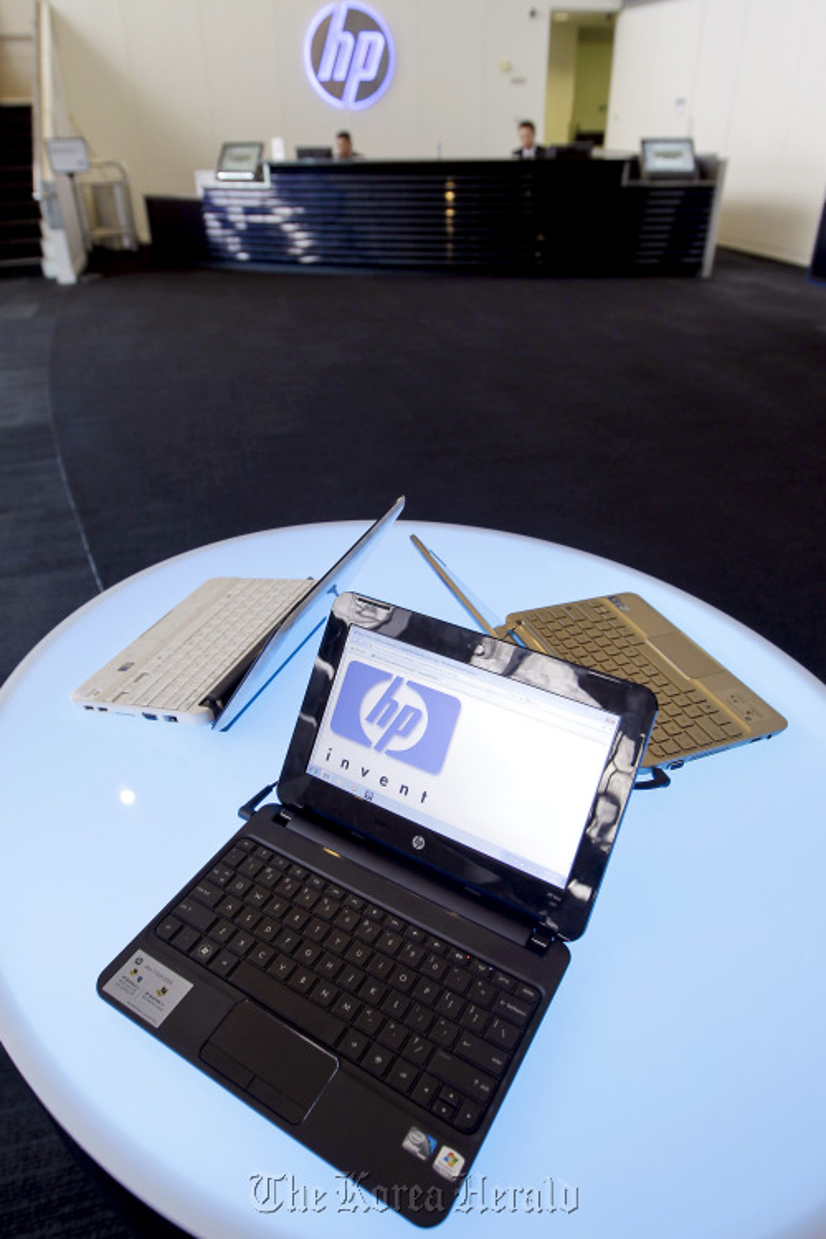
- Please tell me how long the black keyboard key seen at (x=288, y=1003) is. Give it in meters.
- about 0.076 m
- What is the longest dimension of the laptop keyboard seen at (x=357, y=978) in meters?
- about 0.225 m
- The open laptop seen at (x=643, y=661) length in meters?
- about 0.366 m
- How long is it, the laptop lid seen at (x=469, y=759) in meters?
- about 0.235 m
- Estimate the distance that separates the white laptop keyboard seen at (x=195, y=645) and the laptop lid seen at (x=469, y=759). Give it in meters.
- about 0.326 m
